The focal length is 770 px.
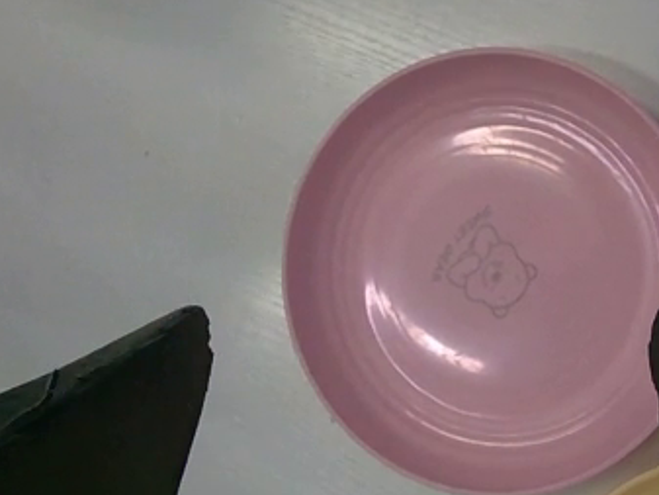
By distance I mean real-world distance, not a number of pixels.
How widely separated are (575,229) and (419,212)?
0.252ft

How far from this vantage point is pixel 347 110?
39.1cm

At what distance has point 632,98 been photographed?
321mm

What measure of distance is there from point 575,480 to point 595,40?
0.19 metres

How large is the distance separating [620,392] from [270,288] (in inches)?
7.30

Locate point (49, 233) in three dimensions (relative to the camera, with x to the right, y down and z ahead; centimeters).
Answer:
(-16.4, -0.9, 48.8)

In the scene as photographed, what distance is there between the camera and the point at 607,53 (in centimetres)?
32.8

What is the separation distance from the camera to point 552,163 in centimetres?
34.0

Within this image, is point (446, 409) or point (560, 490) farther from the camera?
point (446, 409)

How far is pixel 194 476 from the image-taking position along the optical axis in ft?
1.44

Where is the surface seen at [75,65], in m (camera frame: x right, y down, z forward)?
(-0.148, -0.108, 0.478)

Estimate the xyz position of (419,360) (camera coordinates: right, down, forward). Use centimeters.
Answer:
(4.4, 5.5, 37.3)

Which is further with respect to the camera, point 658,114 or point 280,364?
point 280,364

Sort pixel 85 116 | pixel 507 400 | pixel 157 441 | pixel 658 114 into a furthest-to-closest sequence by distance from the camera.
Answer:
pixel 85 116, pixel 507 400, pixel 658 114, pixel 157 441

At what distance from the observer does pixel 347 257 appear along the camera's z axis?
1.284 ft

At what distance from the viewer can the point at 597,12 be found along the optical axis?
0.33 meters

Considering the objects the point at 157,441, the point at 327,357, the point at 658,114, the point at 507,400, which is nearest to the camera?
the point at 157,441

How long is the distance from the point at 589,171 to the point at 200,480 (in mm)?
266

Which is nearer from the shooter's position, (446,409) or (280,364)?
(446,409)

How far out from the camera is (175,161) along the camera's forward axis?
443 mm

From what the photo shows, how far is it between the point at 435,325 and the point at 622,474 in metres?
0.11

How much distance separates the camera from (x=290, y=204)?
0.38 metres

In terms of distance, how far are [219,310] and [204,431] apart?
0.07 meters
